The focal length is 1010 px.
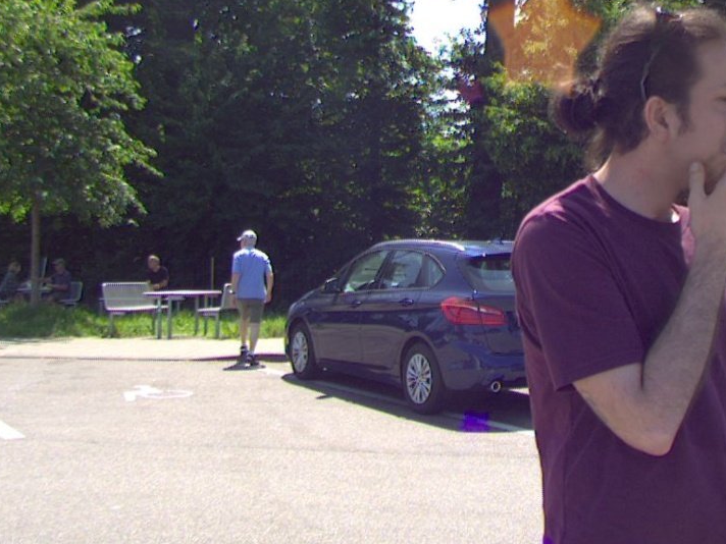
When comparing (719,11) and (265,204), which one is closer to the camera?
(719,11)

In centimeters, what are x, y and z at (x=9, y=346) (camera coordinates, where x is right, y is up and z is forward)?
(-501, -103, 1516)

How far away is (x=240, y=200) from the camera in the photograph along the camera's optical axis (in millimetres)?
27605

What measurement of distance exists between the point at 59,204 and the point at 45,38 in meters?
2.90

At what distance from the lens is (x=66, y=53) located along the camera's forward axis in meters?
18.6

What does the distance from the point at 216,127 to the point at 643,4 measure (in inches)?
1020

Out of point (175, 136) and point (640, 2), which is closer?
point (640, 2)

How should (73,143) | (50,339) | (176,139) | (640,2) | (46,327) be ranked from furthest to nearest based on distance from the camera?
(176,139), (73,143), (46,327), (50,339), (640,2)

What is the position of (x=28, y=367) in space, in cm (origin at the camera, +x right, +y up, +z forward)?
(-405, -112, 1294)

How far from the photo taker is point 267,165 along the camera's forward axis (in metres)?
27.2

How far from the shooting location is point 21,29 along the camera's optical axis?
18972mm

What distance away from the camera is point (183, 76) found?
27.7 metres

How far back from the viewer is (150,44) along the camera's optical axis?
2688cm

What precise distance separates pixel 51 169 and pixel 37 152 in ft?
1.25

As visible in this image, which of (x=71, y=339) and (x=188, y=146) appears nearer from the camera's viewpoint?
(x=71, y=339)

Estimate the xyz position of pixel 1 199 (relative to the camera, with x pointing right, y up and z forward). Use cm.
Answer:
(-603, 120, 1777)

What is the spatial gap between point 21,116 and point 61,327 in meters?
4.15

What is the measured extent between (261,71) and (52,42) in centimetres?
924

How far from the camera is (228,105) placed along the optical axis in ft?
91.6

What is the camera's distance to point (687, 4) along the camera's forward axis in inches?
61.5

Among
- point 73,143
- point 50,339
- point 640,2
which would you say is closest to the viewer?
point 640,2

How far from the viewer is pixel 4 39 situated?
19634 mm

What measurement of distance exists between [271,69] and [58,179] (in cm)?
1278
